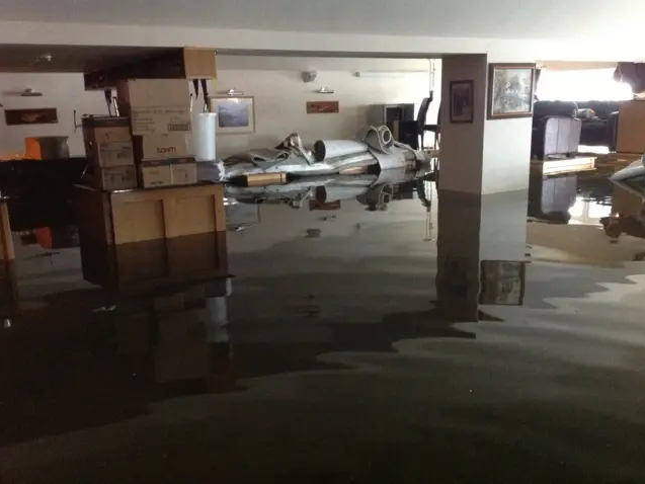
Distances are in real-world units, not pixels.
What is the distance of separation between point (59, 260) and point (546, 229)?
13.7 ft

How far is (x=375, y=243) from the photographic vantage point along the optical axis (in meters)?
5.26

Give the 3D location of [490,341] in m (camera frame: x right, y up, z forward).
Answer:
(0.84, -0.50, 3.13)

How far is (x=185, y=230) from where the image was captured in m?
5.43

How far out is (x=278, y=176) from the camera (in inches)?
369

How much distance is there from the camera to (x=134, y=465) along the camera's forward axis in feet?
7.02

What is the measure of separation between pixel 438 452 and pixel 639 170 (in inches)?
290

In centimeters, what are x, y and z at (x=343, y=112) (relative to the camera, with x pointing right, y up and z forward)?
(44, 265, 1288)

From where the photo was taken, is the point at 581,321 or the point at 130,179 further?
the point at 130,179

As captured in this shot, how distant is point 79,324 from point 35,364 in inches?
20.8

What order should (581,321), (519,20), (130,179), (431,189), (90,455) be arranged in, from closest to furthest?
(90,455) < (581,321) < (130,179) < (519,20) < (431,189)

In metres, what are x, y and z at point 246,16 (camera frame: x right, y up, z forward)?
(-0.64, 1.91, 5.33)

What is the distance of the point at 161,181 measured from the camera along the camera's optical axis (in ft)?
17.0

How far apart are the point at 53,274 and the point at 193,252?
3.38 ft

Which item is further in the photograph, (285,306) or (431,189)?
(431,189)

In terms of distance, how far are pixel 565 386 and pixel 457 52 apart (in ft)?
16.7

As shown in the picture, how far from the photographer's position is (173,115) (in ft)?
16.6

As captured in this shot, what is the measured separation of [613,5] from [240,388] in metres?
6.20

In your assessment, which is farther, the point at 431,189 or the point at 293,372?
the point at 431,189

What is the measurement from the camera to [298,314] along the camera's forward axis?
142 inches

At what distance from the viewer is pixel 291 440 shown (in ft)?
7.45

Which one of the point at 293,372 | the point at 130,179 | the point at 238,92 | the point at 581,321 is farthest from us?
the point at 238,92

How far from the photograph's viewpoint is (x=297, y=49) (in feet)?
19.7
